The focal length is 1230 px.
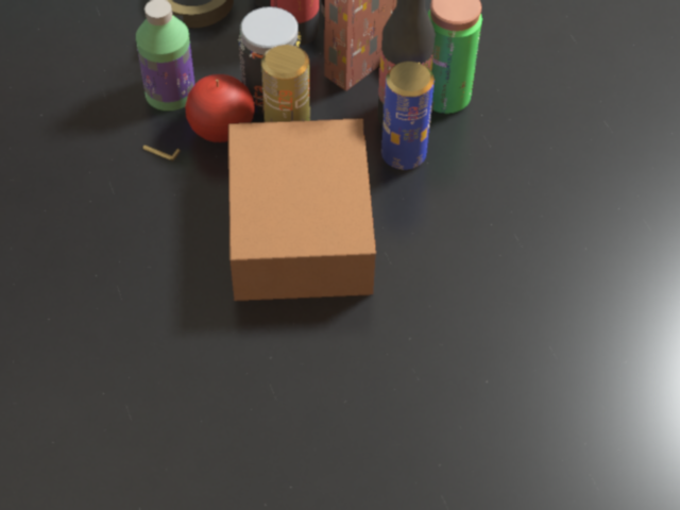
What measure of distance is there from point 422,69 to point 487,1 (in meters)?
0.307

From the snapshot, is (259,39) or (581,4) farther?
(581,4)

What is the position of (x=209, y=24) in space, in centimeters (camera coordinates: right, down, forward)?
(-16.9, -29.9, 159.8)

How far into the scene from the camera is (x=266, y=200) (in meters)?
1.331

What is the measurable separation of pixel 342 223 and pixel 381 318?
113 mm

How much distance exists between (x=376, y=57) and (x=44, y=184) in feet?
1.436

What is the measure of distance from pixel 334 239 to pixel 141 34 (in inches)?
14.01

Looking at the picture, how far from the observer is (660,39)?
1590mm

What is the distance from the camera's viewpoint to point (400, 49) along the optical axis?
137.9 cm

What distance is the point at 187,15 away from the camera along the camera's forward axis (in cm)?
157.7

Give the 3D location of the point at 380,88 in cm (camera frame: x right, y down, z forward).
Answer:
(4.8, -19.7, 145.6)

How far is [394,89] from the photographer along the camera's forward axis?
1.355 meters

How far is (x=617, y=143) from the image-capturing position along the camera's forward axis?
4.876ft

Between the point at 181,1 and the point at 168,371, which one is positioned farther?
the point at 181,1

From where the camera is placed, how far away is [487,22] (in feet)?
5.266

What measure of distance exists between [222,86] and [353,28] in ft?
0.557

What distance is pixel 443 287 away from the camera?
1.362 meters

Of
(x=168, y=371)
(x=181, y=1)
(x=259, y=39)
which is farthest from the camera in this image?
(x=181, y=1)

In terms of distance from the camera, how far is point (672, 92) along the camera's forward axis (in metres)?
1.536

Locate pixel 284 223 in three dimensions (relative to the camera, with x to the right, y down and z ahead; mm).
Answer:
(-60, -33, 1313)

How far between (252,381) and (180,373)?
0.253 ft

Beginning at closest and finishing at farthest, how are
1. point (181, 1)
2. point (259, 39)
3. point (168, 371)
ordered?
point (168, 371) < point (259, 39) < point (181, 1)
